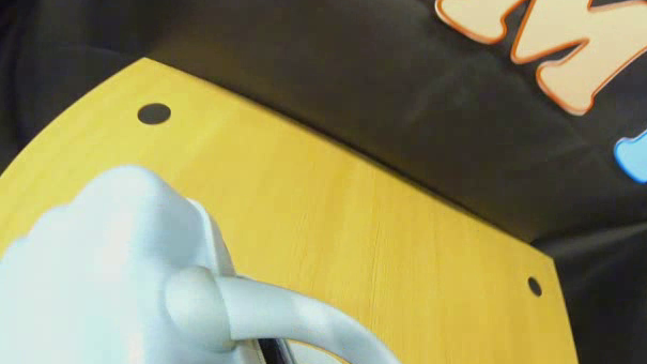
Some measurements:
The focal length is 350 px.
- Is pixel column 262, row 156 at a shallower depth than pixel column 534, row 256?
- Yes.
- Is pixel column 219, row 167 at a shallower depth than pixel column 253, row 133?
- Yes.
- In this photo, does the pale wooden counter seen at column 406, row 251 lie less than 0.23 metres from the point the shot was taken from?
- No.
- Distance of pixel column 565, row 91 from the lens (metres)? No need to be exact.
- I'd say 0.44 metres.
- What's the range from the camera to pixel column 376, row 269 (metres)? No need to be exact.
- Its depth is about 0.49 metres.
